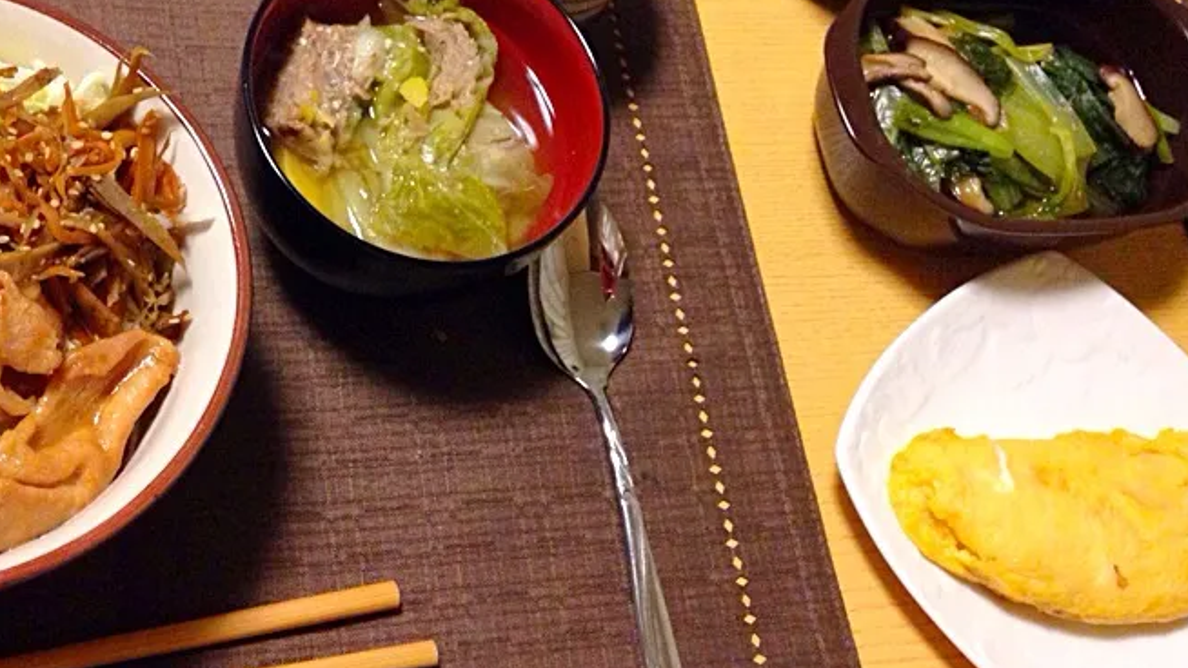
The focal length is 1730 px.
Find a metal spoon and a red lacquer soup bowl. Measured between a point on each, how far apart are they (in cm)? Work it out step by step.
Metal spoon: at (589, 360), depth ≈ 46.6 cm
Red lacquer soup bowl: at (520, 91), depth ≈ 47.0 cm
Offset across the image ≈ 7.5 cm
Depth offset = 47.0 - 46.6 = 0.4 cm
Straight-line distance = √(offset across the image² + depth offset²) = √(7.5² + 0.4²) = 7.5 cm
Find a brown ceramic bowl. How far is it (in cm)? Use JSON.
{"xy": [1036, 13], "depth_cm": 53.1}
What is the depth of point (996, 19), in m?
0.526
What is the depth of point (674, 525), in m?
0.457
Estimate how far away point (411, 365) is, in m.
0.459
